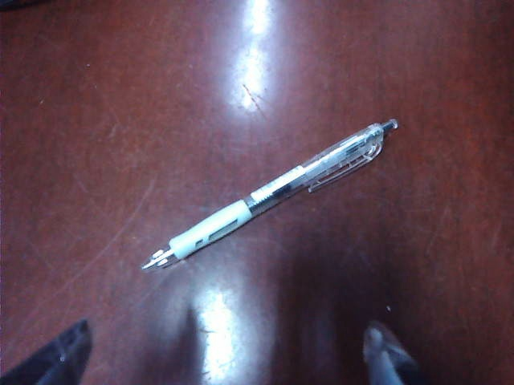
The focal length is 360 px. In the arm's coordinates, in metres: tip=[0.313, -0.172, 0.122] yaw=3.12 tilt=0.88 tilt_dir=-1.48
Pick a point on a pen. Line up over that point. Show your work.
Pen: at (345, 156)
Spot straight below the gripper: (263, 336)
Offset right in the picture ~ 0.040 m
Offset up in the picture ~ 0.085 m
Picture right, in the arm's axes = (cos(yaw), sin(yaw)) = (cos(3.12), sin(3.12)) = (-1.000, 0.022)
Picture up, in the arm's axes = (-sin(yaw), cos(yaw)) = (-0.022, -1.000)
Move = offset right * picture right + offset up * picture up = 0.040 * (-1.000, 0.022) + 0.085 * (-0.022, -1.000) = (-0.042, -0.084) m
Target = tip + move = (0.313, -0.172) + (-0.042, -0.084) = (0.271, -0.256) m
Length of the move = sqrt((-0.042)**2 + (-0.084)**2) = 0.094 m
Lined up before moving (within 0.02 m)? 0.094 >= 0.02, so no
